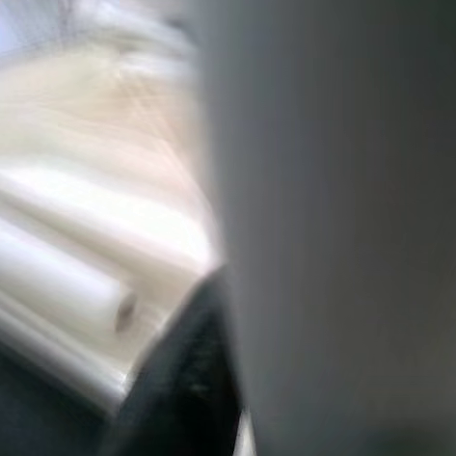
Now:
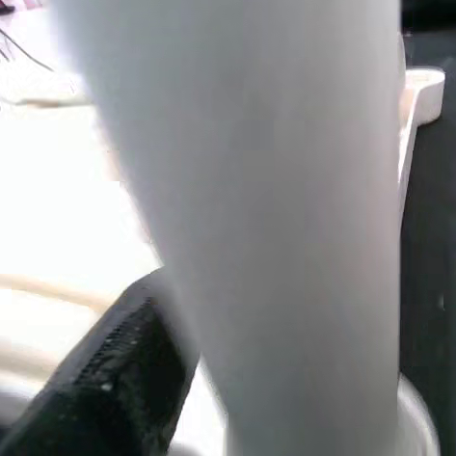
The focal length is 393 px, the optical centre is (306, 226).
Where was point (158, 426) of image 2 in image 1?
on the gripper
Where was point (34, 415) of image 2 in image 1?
on the gripper
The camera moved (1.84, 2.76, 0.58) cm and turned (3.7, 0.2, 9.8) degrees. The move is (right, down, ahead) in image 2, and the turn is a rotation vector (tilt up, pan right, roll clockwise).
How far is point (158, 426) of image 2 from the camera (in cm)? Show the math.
In image 1: it moves with the camera, so can't triangulate
Estimated depth ≈ 7.0 cm
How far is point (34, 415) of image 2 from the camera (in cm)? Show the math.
In image 1: it moves with the camera, so can't triangulate
Estimated depth ≈ 5.7 cm
